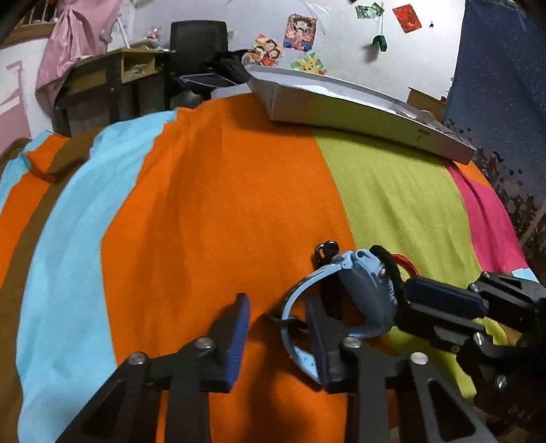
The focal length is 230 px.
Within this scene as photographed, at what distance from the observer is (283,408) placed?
0.094 metres

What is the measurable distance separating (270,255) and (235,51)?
1.718 m

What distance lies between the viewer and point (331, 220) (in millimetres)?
163

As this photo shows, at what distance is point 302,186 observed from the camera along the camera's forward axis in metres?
0.170

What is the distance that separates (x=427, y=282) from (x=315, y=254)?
0.243 ft

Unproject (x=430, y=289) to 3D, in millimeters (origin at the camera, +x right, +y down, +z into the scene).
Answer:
(84, 34, 95)

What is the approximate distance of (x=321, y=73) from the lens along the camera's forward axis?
5.818 ft

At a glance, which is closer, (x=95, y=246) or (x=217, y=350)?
(x=217, y=350)

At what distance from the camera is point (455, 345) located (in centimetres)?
7.2

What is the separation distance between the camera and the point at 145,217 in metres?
0.155

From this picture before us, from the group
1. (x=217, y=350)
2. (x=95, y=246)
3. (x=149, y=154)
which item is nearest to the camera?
(x=217, y=350)

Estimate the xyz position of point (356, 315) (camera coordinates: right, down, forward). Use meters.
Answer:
(0.053, 0.058, 0.127)

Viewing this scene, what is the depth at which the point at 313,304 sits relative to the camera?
0.104 m

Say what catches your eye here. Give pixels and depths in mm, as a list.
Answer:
- small black clip (327, 248): 143 mm
- bed (192, 214): 151 mm
- light blue watch (366, 281): 115 mm

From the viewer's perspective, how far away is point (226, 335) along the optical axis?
0.270ft

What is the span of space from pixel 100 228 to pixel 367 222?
22.5 cm

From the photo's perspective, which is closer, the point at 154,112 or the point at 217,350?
the point at 217,350

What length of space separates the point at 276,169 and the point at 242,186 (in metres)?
0.031
